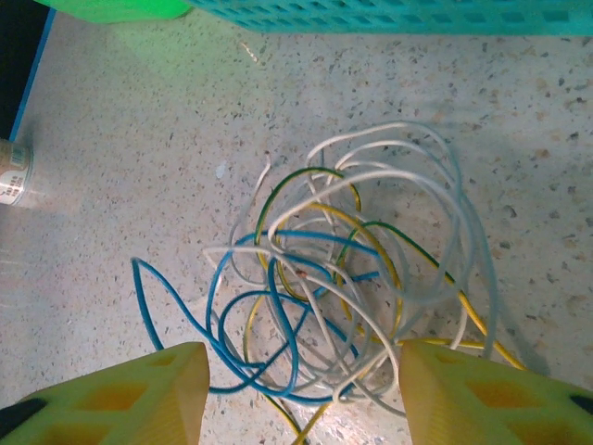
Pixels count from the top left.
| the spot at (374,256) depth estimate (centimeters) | 12.9 |
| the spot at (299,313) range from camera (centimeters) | 15.1 |
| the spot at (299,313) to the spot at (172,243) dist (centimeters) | 10.3 |
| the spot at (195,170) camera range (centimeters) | 21.7 |
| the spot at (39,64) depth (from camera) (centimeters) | 48.7 |
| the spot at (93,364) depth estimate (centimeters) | 24.7 |
